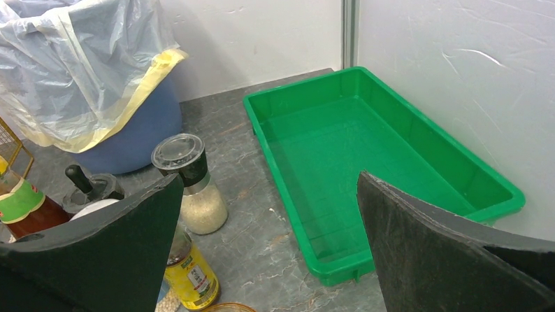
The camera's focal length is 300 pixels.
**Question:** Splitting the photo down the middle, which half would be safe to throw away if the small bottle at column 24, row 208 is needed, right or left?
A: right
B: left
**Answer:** A

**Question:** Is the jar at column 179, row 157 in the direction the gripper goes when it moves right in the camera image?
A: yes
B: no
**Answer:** B

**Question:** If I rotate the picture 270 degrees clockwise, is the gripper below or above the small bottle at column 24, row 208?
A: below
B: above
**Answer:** B

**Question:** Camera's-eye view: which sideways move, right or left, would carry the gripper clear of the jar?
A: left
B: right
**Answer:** B

